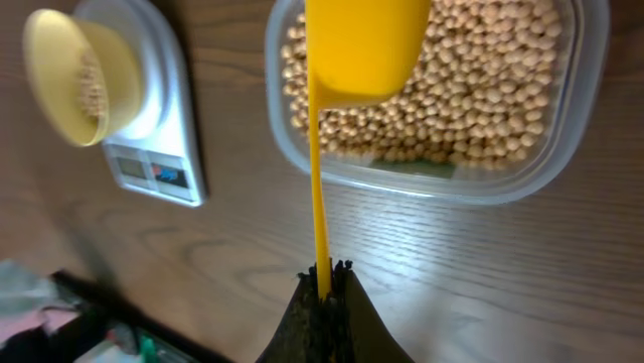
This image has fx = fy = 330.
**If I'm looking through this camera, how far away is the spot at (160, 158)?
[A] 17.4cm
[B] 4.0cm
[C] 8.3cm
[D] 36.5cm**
[D]

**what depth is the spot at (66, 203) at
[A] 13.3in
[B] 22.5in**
[B]

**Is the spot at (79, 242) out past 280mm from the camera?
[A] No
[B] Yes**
[B]

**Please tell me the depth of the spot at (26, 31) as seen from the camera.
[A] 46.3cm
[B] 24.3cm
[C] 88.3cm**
[A]

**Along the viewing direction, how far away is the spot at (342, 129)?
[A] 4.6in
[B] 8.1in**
[B]

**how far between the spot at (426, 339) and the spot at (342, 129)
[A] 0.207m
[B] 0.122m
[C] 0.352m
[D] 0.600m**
[A]

